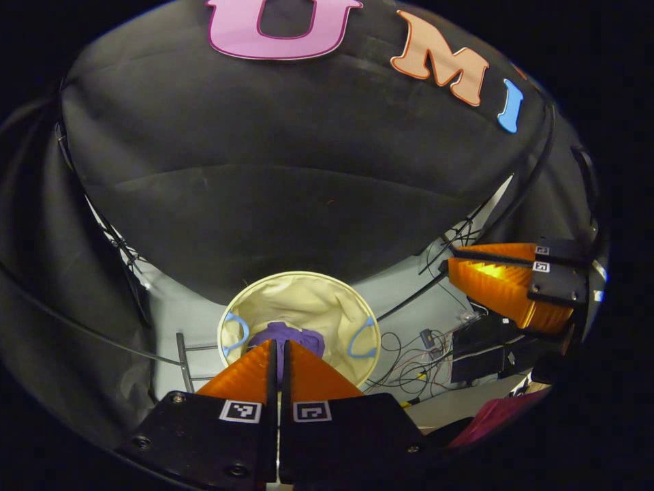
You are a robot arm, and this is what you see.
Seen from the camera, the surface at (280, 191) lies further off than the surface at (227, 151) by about 0.102m.
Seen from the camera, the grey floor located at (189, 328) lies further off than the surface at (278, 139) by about 0.270m.
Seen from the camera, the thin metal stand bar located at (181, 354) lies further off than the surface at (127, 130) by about 0.345m.
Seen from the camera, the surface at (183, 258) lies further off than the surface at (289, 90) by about 0.187m.
